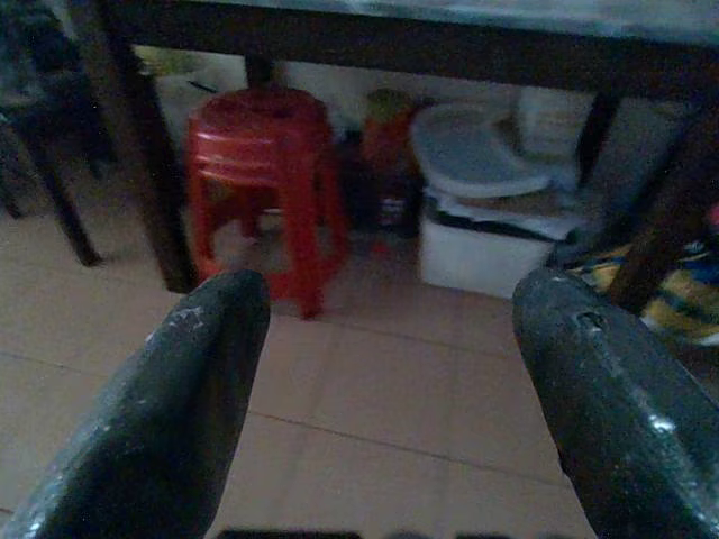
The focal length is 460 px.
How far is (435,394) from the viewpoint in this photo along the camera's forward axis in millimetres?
928

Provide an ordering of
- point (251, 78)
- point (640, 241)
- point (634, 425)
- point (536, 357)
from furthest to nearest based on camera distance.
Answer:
point (251, 78), point (640, 241), point (536, 357), point (634, 425)

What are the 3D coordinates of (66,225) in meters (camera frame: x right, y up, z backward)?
(-0.684, 0.097, -1.053)

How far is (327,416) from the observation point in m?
0.886

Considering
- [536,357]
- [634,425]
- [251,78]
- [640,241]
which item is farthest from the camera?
[251,78]

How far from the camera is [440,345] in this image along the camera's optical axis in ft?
3.341

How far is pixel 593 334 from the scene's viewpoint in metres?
0.073

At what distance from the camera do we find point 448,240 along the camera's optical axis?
1.043 meters

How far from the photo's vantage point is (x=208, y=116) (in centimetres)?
87.7

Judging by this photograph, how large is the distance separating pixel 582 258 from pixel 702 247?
0.229 m

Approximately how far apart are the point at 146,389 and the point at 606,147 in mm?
1296

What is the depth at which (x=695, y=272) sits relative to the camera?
35.99 inches

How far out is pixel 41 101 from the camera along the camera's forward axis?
0.963 m

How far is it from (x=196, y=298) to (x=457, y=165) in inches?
41.10

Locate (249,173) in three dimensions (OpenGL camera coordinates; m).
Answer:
(-0.211, 0.176, -0.861)

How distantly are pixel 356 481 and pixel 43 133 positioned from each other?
0.955m

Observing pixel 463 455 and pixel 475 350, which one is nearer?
pixel 463 455

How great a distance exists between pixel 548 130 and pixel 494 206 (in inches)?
10.00

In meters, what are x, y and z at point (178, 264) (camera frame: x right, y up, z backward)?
(-0.410, 0.006, -1.018)

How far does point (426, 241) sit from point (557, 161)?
37.5 cm

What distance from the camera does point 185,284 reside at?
1.056 m

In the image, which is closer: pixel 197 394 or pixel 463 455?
pixel 197 394

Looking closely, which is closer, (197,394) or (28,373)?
(197,394)
